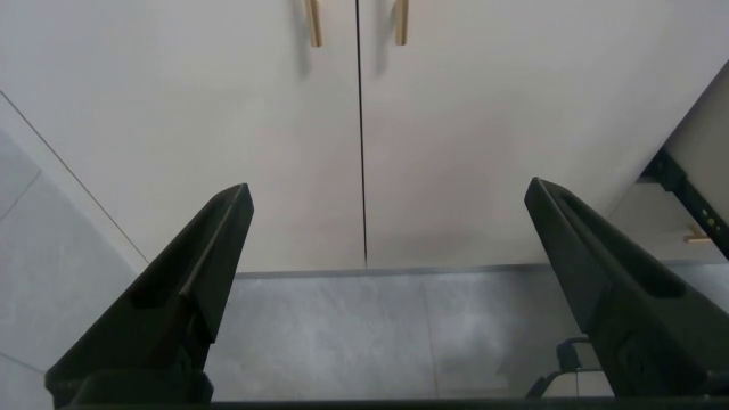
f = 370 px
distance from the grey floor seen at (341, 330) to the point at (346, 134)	40.8 cm
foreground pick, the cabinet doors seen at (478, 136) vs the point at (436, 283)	the cabinet doors seen at (478, 136)
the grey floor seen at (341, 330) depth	69.8 cm
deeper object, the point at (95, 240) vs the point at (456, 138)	the point at (95, 240)
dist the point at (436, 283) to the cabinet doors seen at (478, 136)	39.7 cm
